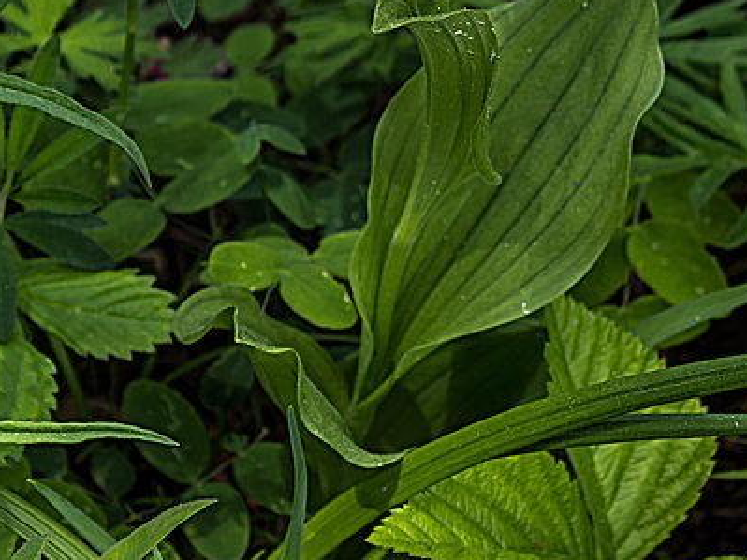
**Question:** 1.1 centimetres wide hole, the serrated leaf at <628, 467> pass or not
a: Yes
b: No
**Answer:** b

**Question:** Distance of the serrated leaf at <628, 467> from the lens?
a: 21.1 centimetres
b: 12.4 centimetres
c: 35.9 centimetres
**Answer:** c

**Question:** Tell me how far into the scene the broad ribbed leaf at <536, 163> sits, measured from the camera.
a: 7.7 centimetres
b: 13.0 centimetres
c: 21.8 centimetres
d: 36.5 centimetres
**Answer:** d

